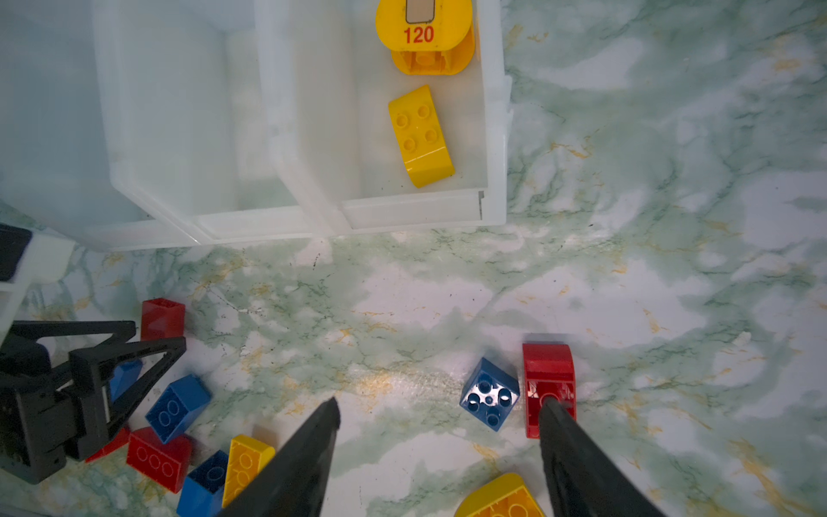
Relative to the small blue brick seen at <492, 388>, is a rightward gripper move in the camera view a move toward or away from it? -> toward
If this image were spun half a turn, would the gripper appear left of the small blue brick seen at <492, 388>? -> no
